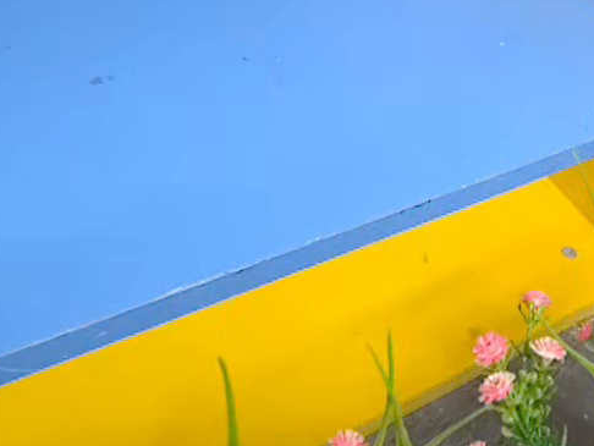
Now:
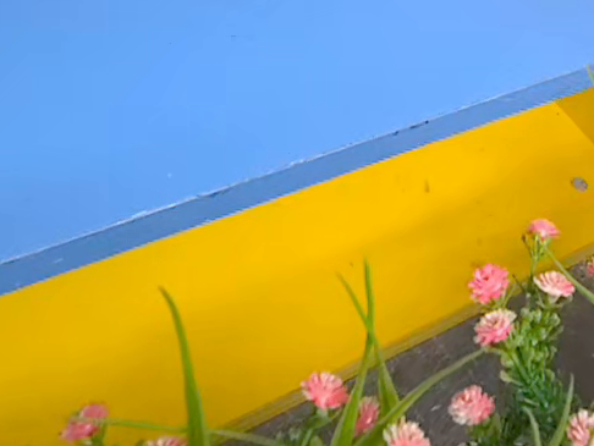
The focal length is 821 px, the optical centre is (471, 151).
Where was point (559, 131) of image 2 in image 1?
[551, 205]
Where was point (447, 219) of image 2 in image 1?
[445, 287]
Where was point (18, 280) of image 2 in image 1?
[67, 352]
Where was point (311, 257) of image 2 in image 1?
[317, 326]
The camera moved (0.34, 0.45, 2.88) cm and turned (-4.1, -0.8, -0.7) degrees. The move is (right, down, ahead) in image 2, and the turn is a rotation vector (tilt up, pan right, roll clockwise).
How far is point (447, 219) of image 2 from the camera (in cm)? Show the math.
Match in image 1: (445, 287)
Lens distortion: small, but non-square pixels can throw off triangulation
Estimated depth ~ 42.6 cm
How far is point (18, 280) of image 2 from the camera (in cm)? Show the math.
Match in image 1: (67, 352)
Lens distortion: small, but non-square pixels can throw off triangulation
Estimated depth ~ 21.2 cm
